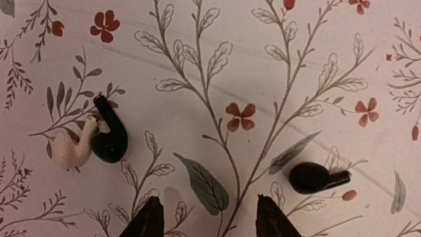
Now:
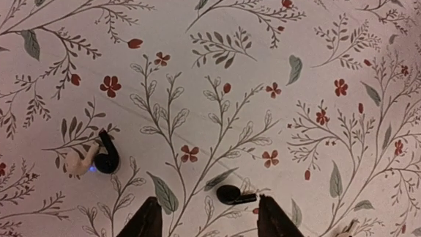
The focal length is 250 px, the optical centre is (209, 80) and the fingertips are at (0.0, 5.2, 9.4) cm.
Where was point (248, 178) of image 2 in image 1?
[336, 147]
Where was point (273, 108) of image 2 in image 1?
[363, 31]
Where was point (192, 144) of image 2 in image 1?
[243, 101]
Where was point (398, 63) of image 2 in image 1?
out of view
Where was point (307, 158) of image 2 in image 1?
[415, 106]
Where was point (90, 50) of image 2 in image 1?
out of view
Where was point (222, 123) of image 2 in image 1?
[290, 60]
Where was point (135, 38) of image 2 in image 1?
out of view
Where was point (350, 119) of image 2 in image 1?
out of view
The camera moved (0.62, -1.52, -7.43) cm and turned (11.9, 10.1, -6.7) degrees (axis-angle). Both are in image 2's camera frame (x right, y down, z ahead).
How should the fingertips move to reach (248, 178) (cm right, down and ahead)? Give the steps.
In image 1: (336, 147)
Lens distortion: significant, but it mostly cancels in the depth
Corrected for the turn = (336, 147) rotated by (-11.9, -10.1, 6.7) degrees = (281, 212)
Disparity in y = 212 - 178 = 34 px
Pixels from centre = 212 - 80 = 132 px
Depth = (focal length * move down - pixels from centre * move ahead) / disparity = (250 * (-1.52) - 132 * (-7.43)) / 34 = (-380 - (-980.76)) / 34 = 600.76 / 34 = 17.7 cm
Right of the camera ≈ 3.0 cm
Down from the camera ≈ 7.3 cm
From the fingertips = (right, down, depth) - fingertips = (3.0, 7.3, 17.7) - (0.0, 5.2, 9.4) = (3.0, 2.1, 8.3) cm
If I closed now, would that point be between the fingertips? no
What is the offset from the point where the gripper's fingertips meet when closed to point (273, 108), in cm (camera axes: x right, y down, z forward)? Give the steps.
In image 1: (363, 31)
Lens distortion: too large to triangulate
Depth ≈ 19.4 cm
Right of the camera = (x - centre x) * depth / focal length = (273 - 209) * 19.4 / 250 = 5.0 cm
Down from the camera = (y - centre y) * depth / focal length = (108 - 80) * 19.4 / 250 = 2.2 cm
From the fingertips = (right, down, depth) - fingertips = (5.0, 2.2, 19.4) - (0.0, 5.2, 9.4) = (5.0, -3.0, 10.0) cm
If I closed now, would that point be between the fingertips? no
